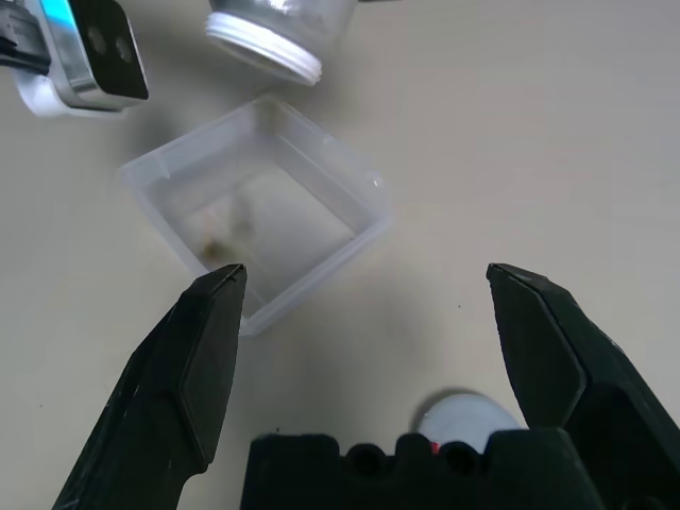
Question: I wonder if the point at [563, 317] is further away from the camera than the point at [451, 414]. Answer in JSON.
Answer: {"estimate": false}

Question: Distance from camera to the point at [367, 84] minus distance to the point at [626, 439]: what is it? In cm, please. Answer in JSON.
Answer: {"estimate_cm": 21.7}

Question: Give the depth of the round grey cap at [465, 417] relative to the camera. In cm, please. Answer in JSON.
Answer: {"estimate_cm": 16.1}

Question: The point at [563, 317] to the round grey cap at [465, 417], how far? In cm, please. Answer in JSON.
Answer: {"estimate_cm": 8.8}

